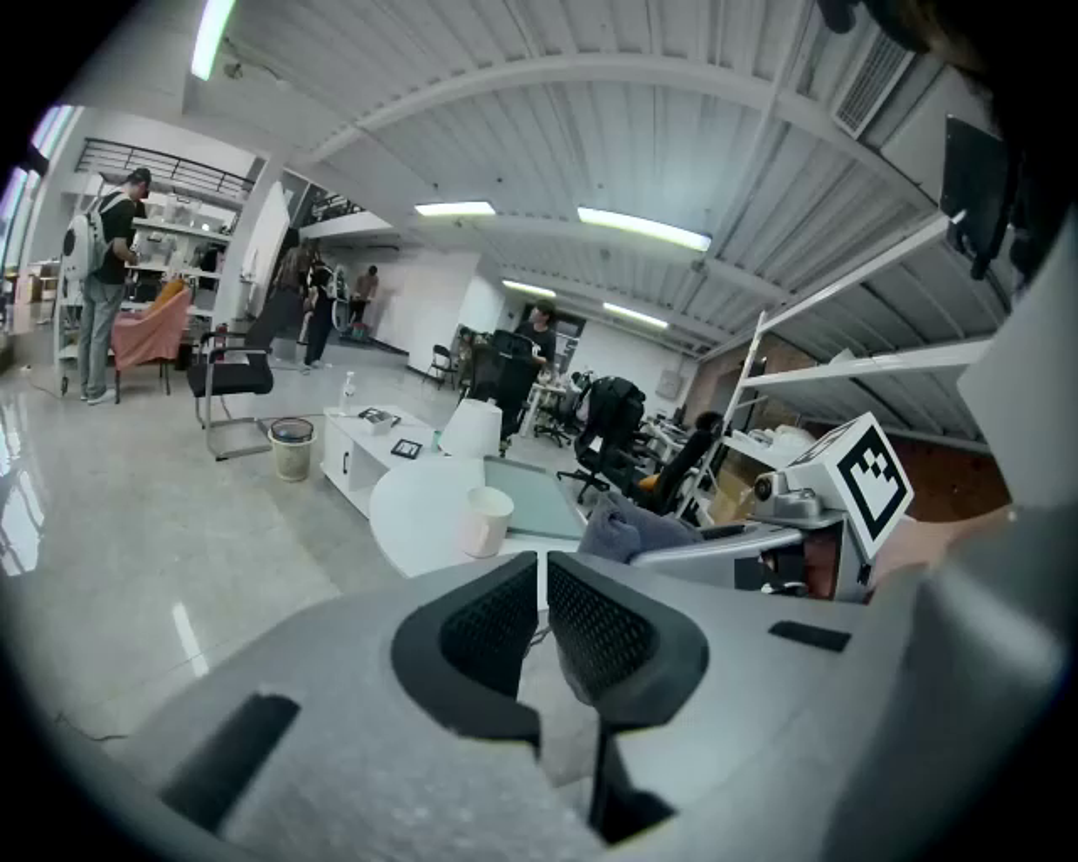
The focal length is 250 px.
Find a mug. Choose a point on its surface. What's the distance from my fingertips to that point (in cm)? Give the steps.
Where the fingertips would meet: at (556, 545), depth ≈ 11.0 cm
Mug: at (487, 522), depth ≈ 36.3 cm
Ahead = object depth - fingertip depth = 36.3 - 11.0 = 25.3 cm
Right of the fingertips ≈ -8.5 cm
Down from the fingertips ≈ 8.7 cm
Straight-line distance = √(ahead² + right² + down²) = √(25.3² + (-8.5)² + 8.7²) = 28.1 cm
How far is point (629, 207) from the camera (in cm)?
206.7
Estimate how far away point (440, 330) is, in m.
4.534
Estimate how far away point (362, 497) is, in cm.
109.7
